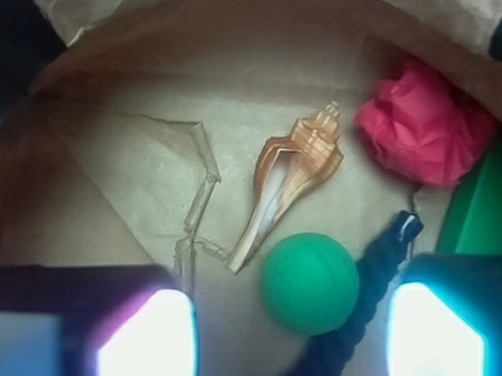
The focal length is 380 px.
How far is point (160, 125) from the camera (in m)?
0.185
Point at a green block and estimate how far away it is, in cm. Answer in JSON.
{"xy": [494, 199], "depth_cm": 16.8}
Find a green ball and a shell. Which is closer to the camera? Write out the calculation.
Green ball: at (311, 284), depth ≈ 14.0 cm
Shell: at (292, 175), depth ≈ 16.8 cm
Comparison: 14.0 < 16.8
Closer: green ball
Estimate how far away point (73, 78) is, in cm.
17.9
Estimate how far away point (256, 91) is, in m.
0.188
